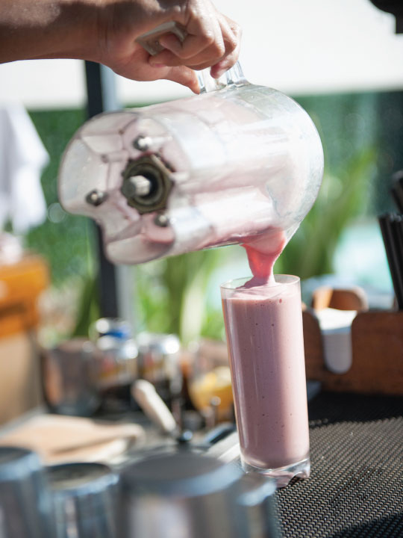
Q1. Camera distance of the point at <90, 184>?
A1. Approximately 70.4 cm.

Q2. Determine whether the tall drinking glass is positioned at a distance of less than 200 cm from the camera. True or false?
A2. True

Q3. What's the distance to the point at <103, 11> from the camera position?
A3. 81.1 cm or so.

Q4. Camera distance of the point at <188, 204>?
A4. Somewhere near 68.5 cm.

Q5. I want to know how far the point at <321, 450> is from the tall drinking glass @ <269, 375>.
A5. 15.1 cm or so.

